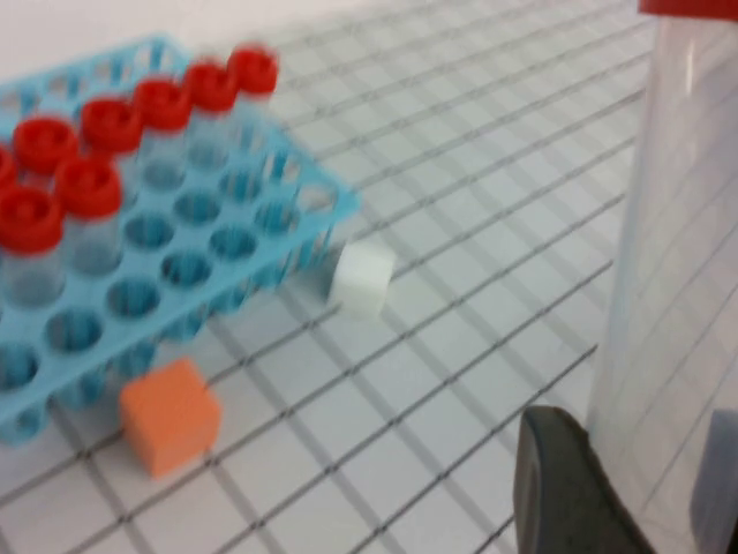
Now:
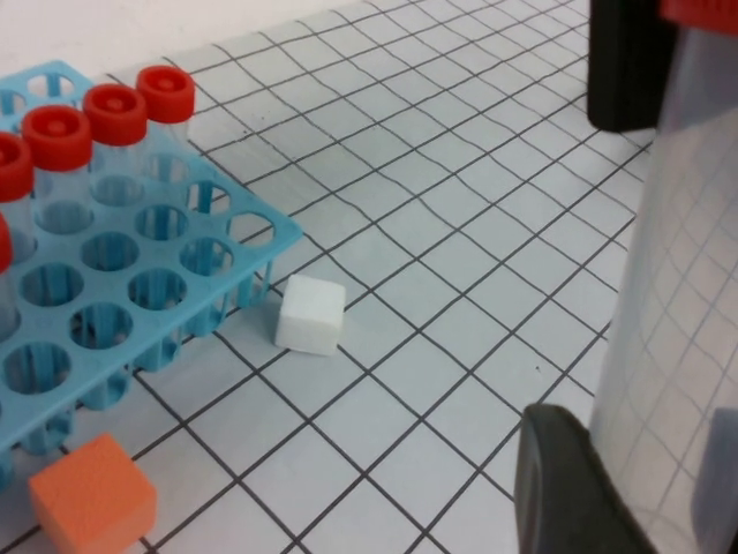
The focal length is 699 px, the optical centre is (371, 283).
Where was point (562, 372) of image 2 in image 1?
[581, 355]
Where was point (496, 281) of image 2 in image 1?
[532, 267]
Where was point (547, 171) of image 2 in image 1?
[593, 169]
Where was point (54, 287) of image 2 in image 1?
[149, 235]
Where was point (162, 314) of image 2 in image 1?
[235, 264]
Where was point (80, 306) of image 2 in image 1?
[170, 251]
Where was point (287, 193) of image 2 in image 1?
[348, 170]
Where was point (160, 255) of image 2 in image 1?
[238, 213]
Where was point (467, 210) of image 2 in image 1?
[512, 200]
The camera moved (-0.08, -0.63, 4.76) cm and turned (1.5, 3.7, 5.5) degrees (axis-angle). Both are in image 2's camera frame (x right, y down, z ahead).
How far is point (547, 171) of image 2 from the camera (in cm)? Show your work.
Match in image 1: (593, 169)
Lens distortion: small
Without the rotation = (593, 169) rotated by (-1.5, -3.7, -5.5) degrees = (533, 171)
Disparity in x = 533 − 547 = -14 px
Pixels from centre = 533 − 371 = 162 px
Depth = (focal length × move right − pixels from centre × move ahead) ÷ disparity = (699 × (-0.08) − 162 × 4.76) ÷ (-14) = (-55.92 − 771.12) ÷ (-14) = -827.04 ÷ (-14) = 59.1 cm
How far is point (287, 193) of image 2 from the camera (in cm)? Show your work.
Match in image 1: (348, 170)
Lens distortion: small
Without the rotation = (348, 170) rotated by (-1.5, -3.7, -5.5) degrees = (293, 193)
Disparity in x = 293 − 287 = 6 px, too small to triangulate
Estimated depth ≈ 49.2 cm
